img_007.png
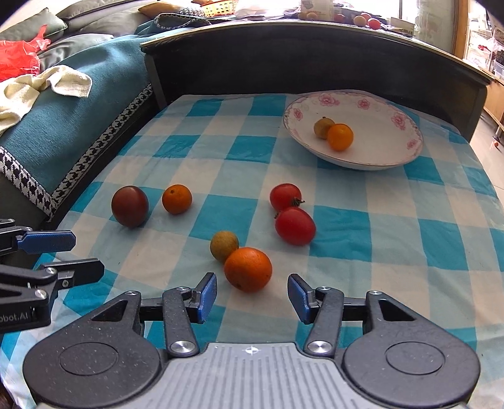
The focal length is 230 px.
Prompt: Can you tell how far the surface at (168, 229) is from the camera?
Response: 21.7 centimeters

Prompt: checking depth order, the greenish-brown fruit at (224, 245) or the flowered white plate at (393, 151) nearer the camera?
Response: The greenish-brown fruit

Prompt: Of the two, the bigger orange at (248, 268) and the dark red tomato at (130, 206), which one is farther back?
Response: The dark red tomato

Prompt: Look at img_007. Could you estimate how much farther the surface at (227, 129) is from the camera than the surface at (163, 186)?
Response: 5.8 centimeters

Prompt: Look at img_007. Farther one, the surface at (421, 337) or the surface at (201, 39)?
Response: The surface at (201, 39)

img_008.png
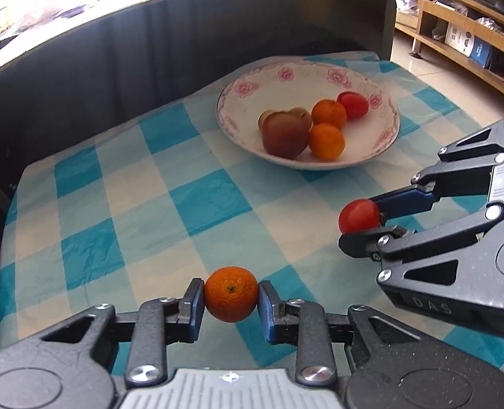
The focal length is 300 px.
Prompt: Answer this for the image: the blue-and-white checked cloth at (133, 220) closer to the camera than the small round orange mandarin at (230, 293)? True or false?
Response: False

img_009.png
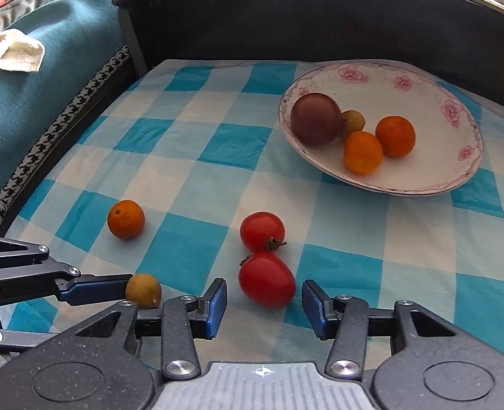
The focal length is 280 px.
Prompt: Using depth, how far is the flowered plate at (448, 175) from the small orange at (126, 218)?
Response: 24.0 centimeters

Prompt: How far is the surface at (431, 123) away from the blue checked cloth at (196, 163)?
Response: 22.0 centimeters

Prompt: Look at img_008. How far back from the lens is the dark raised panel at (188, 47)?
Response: 27.9 centimeters

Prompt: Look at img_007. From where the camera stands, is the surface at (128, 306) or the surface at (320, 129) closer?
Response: The surface at (128, 306)

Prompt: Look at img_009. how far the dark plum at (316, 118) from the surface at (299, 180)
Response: 5.0 centimeters

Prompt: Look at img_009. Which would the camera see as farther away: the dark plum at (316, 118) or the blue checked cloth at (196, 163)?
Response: The blue checked cloth

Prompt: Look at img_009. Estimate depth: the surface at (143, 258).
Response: 19.2 centimeters

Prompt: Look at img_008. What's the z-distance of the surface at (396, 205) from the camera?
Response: 16.6 centimeters

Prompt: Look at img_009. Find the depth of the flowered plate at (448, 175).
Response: 16.9 centimeters

